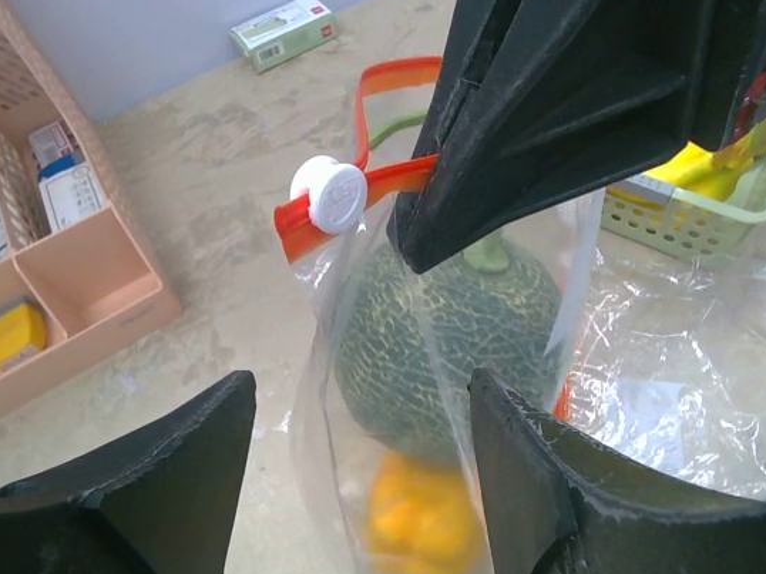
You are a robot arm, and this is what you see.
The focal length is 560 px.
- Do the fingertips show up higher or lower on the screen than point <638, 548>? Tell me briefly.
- The fingertips are higher in the picture.
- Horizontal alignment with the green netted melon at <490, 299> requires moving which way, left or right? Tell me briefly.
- Relative to the end effector, the green netted melon at <490, 299> falls on the right.
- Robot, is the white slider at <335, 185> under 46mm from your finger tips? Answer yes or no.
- No.
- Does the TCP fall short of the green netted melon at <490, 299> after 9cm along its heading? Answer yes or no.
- No.
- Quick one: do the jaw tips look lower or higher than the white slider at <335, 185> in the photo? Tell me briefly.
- The jaw tips are lower in the photo.
